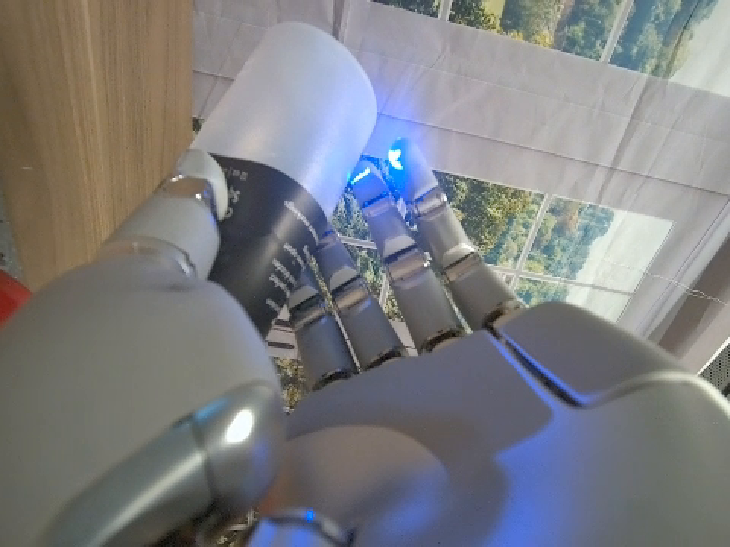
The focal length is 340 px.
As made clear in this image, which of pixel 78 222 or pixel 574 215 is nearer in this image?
pixel 78 222

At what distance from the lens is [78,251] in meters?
0.287

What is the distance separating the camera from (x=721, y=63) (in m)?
0.387

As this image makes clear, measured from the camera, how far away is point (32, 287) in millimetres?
252

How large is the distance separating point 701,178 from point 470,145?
1.061ft

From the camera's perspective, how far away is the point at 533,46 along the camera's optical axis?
1.278ft

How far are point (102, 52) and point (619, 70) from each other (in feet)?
1.716

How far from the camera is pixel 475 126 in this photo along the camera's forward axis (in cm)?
42.8

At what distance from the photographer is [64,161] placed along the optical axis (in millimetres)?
259

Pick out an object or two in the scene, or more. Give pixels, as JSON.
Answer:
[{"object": "cruet", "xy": [280, 129]}]

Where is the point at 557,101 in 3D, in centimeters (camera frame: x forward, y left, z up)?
(41.1, -23.8, 19.5)

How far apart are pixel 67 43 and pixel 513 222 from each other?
0.481 meters

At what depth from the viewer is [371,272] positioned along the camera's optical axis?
0.518 meters

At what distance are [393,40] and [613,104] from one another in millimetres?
281

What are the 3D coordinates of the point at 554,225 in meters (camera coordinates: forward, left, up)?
(0.479, -0.274, 0.063)

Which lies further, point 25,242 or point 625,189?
point 625,189

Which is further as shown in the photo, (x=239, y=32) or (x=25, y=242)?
(x=239, y=32)

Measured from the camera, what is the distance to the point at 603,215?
470mm
